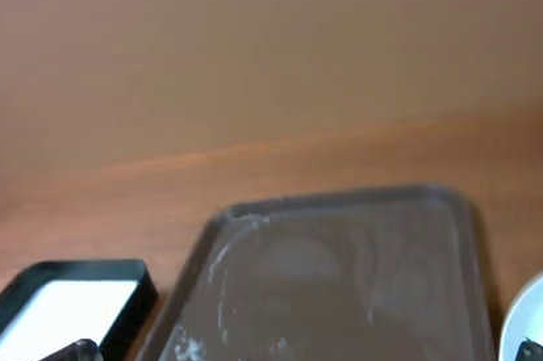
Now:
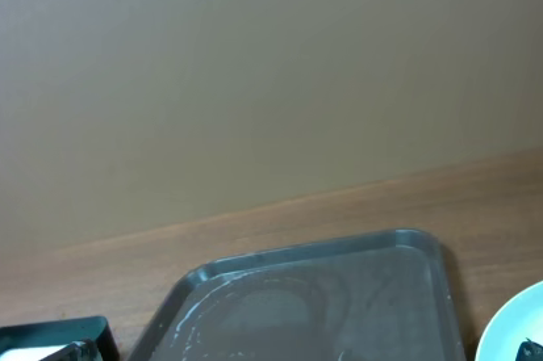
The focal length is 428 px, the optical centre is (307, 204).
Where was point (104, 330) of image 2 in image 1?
[143, 272]
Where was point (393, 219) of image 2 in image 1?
[420, 168]
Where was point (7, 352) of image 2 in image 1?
[51, 282]
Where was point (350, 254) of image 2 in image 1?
[377, 204]
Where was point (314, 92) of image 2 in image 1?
[345, 24]
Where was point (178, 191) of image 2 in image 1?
[197, 120]
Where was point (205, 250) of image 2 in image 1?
[229, 185]
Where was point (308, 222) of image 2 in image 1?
[332, 163]
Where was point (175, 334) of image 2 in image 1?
[209, 276]
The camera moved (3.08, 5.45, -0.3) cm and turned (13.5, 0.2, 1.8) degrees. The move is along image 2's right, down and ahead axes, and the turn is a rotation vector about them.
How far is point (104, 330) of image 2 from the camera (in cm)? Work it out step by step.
Same point in image 1: (143, 272)
Lens distortion: small
Without the rotation = (143, 272) rotated by (-13.5, -0.2, -1.8) degrees = (134, 387)
Disparity in y = 387 − 330 = 57 px
Pixels from centre = 387 − 204 = 183 px
Depth = (focal length × move down − pixels from centre × move ahead) ÷ disparity = (428 × 5.45 − 183 × (-0.3)) ÷ 57 = (2332.6 − (-54.9)) ÷ 57 = 2387.5 ÷ 57 = 41.9 cm
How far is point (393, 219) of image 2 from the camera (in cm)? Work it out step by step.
Same point in image 1: (420, 168)
Lens distortion: small
Without the rotation = (420, 168) rotated by (-13.5, -0.2, -1.8) degrees = (420, 266)
Disparity in y = 266 − 219 = 47 px
Pixels from centre = 266 − 204 = 62 px
Depth = (focal length × move down − pixels from centre × move ahead) ÷ disparity = (428 × 5.45 − 62 × (-0.3)) ÷ 47 = (2332.6 − (-18.6)) ÷ 47 = 2351.2 ÷ 47 = 50.0 cm
